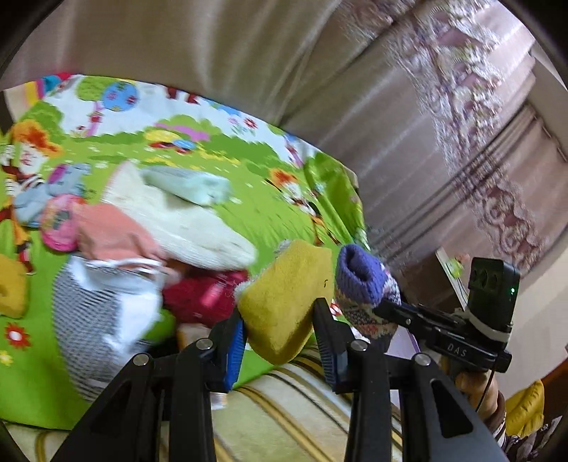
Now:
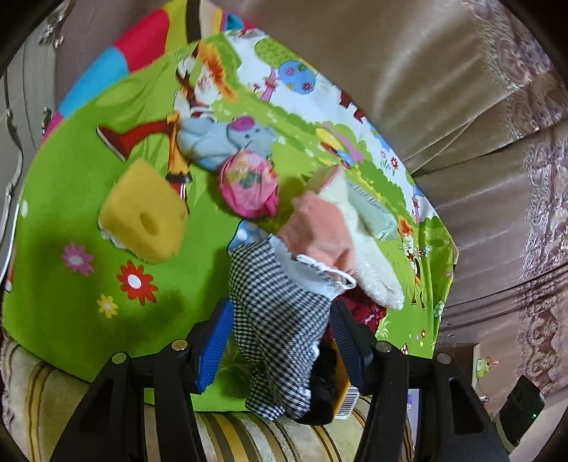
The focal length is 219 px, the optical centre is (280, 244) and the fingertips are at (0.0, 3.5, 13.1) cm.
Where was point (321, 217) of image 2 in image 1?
[92, 221]
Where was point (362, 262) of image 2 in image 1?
[173, 237]
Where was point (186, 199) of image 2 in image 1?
[30, 259]
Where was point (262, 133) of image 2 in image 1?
[72, 172]
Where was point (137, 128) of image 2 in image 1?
out of view
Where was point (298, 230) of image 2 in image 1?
[85, 242]
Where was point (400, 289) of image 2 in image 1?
[241, 244]
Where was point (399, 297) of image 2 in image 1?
[237, 254]
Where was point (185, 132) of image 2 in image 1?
[16, 209]
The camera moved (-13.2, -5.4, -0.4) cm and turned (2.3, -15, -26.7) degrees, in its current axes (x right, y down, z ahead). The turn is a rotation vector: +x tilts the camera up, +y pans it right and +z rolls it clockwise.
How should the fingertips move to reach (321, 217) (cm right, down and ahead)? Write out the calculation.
Same point in image 1: (92, 221)
Lens distortion: too large to triangulate
Depth ≈ 17.8 cm
Right of the camera = (x - centre x) * depth / focal length = (321 - 280) * 17.8 / 219 = 3.3 cm
Down from the camera = (y - centre y) * depth / focal length = (217 - 244) * 17.8 / 219 = -2.2 cm
From the fingertips = (right, down, depth) - fingertips = (3.3, -2.2, 17.8) - (0.0, 3.5, 13.1) = (3.3, -5.7, 4.7) cm
Between the fingers? no
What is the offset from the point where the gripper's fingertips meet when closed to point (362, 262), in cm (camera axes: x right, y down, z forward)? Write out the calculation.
Same point in image 1: (173, 237)
Lens distortion: too large to triangulate
Depth ≈ 22.3 cm
Right of the camera ≈ 8.9 cm
Down from the camera ≈ 1.9 cm
From the fingertips = (right, down, depth) - fingertips = (8.9, 1.9, 22.3) - (0.0, 3.5, 13.1) = (8.9, -1.6, 9.2) cm
Between the fingers? no
